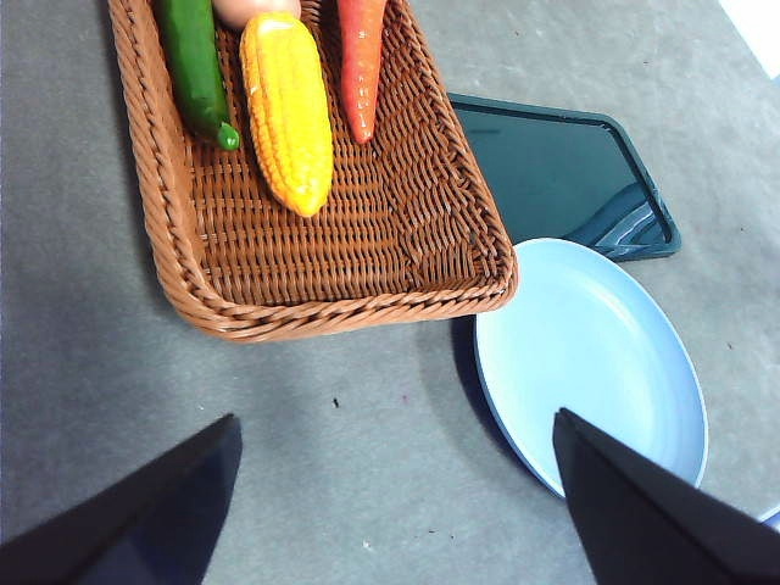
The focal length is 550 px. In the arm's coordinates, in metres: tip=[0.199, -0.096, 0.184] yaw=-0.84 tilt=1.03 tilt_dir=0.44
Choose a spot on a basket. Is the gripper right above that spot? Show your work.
Basket: at (306, 233)
Where the gripper would land: (241, 554)
Offset right in the image: about 0.005 m
Offset up in the image: about 0.172 m
Image right, in the arm's axes = (cos(yaw), sin(yaw)) = (cos(-0.84), sin(-0.84)) = (0.667, -0.745)
Image up, in the arm's axes = (-sin(yaw), cos(yaw)) = (0.745, 0.667)
Move = offset right * image right + offset up * image up = 0.005 * (0.667, -0.745) + 0.172 * (0.745, 0.667) = (0.131, 0.111) m
Goal = tip + move = (0.199, -0.096) + (0.131, 0.111) = (0.330, 0.015) m
Distance to move = sqrt(0.131^2 + 0.111^2) = 0.172 m
Lined up (within 0.02 m)? 0.172 >= 0.02, so no
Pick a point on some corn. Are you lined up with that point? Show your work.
Corn: at (289, 109)
Where the gripper would land: (241, 554)
Offset right in the image: about -0.024 m (as if seen from straight overhead; perspective puts the point's pixel right of the landing spot)
Offset up in the image: about 0.212 m
Image right, in the arm's axes = (cos(yaw), sin(yaw)) = (cos(-0.84), sin(-0.84)) = (0.667, -0.745)
Image up, in the arm's axes = (-sin(yaw), cos(yaw)) = (0.745, 0.667)
Move = offset right * image right + offset up * image up = -0.024 * (0.667, -0.745) + 0.212 * (0.745, 0.667) = (0.142, 0.159) m
Goal = tip + move = (0.199, -0.096) + (0.142, 0.159) = (0.341, 0.063) m
Distance to move = sqrt(0.142^2 + 0.159^2) = 0.213 m
Lined up (within 0.02 m)? 0.213 >= 0.02, so no
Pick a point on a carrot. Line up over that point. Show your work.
Carrot: at (362, 67)
Where the gripper would land: (241, 554)
Offset right in the image: about 0.020 m
Offset up in the image: about 0.291 m
Image right, in the arm's axes = (cos(yaw), sin(yaw)) = (cos(-0.84), sin(-0.84)) = (0.667, -0.745)
Image up, in the arm's axes = (-sin(yaw), cos(yaw)) = (0.745, 0.667)
Move = offset right * image right + offset up * image up = 0.020 * (0.667, -0.745) + 0.291 * (0.745, 0.667) = (0.230, 0.179) m
Goal = tip + move = (0.199, -0.096) + (0.230, 0.179) = (0.429, 0.083) m
Distance to move = sqrt(0.230^2 + 0.179^2) = 0.291 m
Lined up before the move (within 0.02 m)? 0.291 >= 0.02, so no
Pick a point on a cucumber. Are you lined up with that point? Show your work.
Cucumber: at (196, 62)
Where the gripper would land: (241, 554)
Offset right in the image: about -0.076 m
Offset up in the image: about 0.240 m
Image right, in the arm's axes = (cos(yaw), sin(yaw)) = (cos(-0.84), sin(-0.84)) = (0.667, -0.745)
Image up, in the arm's axes = (-sin(yaw), cos(yaw)) = (0.745, 0.667)
Move = offset right * image right + offset up * image up = -0.076 * (0.667, -0.745) + 0.240 * (0.745, 0.667) = (0.128, 0.217) m
Goal = tip + move = (0.199, -0.096) + (0.128, 0.217) = (0.327, 0.121) m
Distance to move = sqrt(0.128^2 + 0.217^2) = 0.252 m
Lined up (within 0.02 m)? 0.252 >= 0.02, so no
